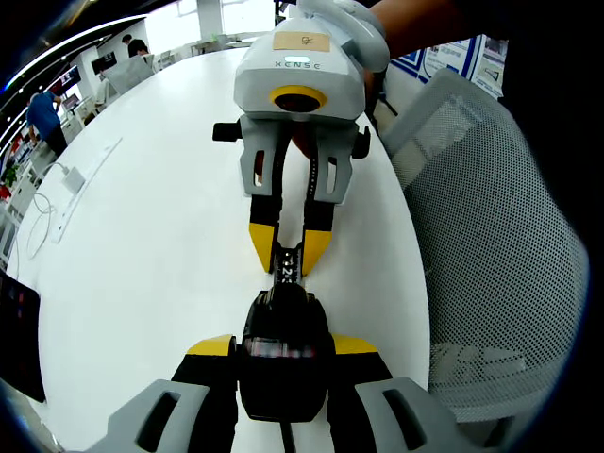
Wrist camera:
I'm trying to figure out if the spot at pixel (365, 240) or the spot at pixel (176, 181) is closer to the camera. Which?
A) the spot at pixel (365, 240)
B) the spot at pixel (176, 181)
-> A
What distance separates the tape measure case at pixel (284, 354) from the camera?
A) 28.6 centimetres
B) 14.5 centimetres
C) 7.4 centimetres
-> C
How far is the spot at pixel (327, 262) from where the picture was taken?
A) 38.4 centimetres
B) 19.0 centimetres
-> B
In the actual world, the spot at pixel (212, 352) is how far from the tape measure case at pixel (284, 354)?
A) 3.6 centimetres
B) 11.0 centimetres
C) 6.3 centimetres
D) 2.0 centimetres
-> A
So is the spot at pixel (392, 263) further from the camera than 10 centimetres, would you say?
A) Yes
B) No
-> A
How far from the camera would you say the spot at pixel (293, 351) is?
A) 10.5 centimetres
B) 7.5 centimetres
C) 5.3 centimetres
D) 14.8 centimetres
-> B
In this picture, how far from the camera is the spot at pixel (212, 352)?
A) 3.2 centimetres
B) 8.0 centimetres
C) 5.1 centimetres
-> B
Distance of the spot at pixel (176, 181) relative to the spot at pixel (386, 283)?
A) 62.8 centimetres
B) 28.7 centimetres
-> B
